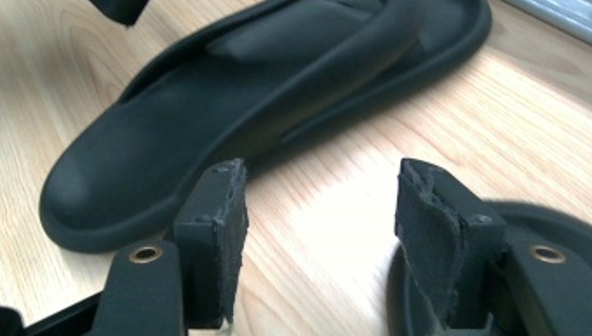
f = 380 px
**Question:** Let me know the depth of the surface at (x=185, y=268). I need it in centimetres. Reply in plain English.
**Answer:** The z-distance from the camera to the surface at (x=185, y=268) is 7.2 centimetres.

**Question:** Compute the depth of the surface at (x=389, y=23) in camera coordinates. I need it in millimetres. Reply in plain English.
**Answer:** In this image, the depth of the surface at (x=389, y=23) is roughly 189 millimetres.

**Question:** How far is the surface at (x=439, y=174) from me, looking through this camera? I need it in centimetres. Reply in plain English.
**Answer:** In camera coordinates, the surface at (x=439, y=174) has a depth of 9.1 centimetres.

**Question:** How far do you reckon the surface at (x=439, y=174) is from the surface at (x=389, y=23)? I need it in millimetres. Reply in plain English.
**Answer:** Going straight from the surface at (x=439, y=174) to the surface at (x=389, y=23) covers 123 millimetres.

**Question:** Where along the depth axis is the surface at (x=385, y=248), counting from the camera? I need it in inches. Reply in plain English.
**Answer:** The surface at (x=385, y=248) appears at a camera distance of 7.3 inches.

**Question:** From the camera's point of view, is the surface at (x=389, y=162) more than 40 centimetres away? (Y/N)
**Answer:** N.

